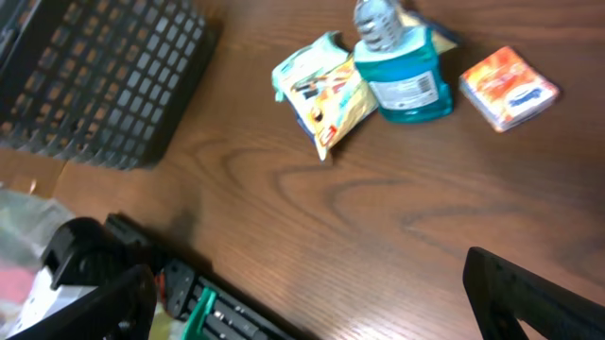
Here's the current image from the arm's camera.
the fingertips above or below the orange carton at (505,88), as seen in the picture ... below
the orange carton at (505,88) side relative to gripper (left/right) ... right
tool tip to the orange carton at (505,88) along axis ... 23.3 cm
